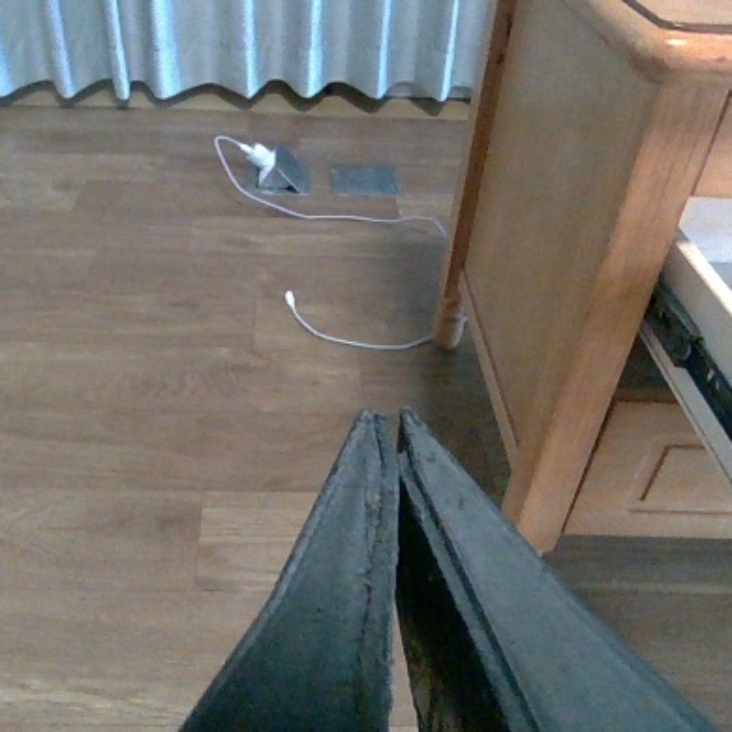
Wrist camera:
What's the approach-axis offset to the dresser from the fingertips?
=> about 365 millimeters
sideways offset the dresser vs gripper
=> 173 millimeters to the right
